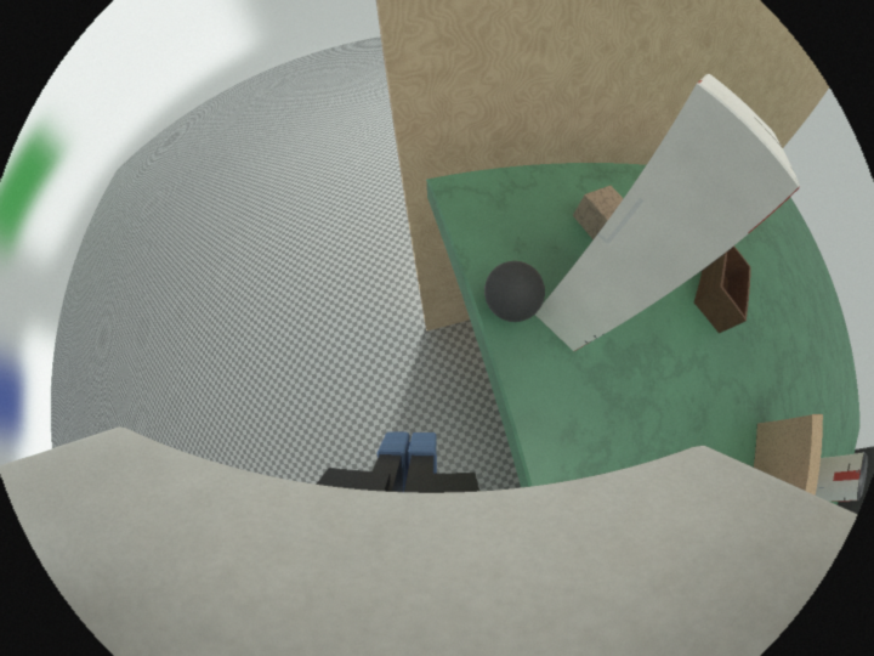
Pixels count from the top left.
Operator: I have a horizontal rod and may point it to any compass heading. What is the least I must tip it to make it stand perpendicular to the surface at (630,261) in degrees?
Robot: 0
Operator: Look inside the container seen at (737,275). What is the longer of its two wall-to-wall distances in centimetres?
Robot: 7.9
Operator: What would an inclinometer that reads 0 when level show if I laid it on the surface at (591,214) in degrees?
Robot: 89
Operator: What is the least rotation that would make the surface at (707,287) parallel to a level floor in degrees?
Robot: 90
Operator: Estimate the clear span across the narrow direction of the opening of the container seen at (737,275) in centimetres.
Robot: 4.0
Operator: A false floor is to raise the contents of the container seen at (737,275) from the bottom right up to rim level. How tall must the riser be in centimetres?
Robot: 3.6
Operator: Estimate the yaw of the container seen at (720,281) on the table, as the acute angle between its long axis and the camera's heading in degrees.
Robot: 45
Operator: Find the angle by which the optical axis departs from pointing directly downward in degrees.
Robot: 18
